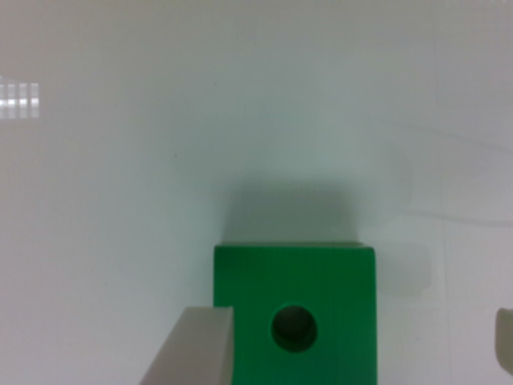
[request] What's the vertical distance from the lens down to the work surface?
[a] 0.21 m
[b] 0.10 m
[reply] a
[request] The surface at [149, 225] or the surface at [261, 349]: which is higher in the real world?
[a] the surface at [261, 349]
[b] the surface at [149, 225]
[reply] a
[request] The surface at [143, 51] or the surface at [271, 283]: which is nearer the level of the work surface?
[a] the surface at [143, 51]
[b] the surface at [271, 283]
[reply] a
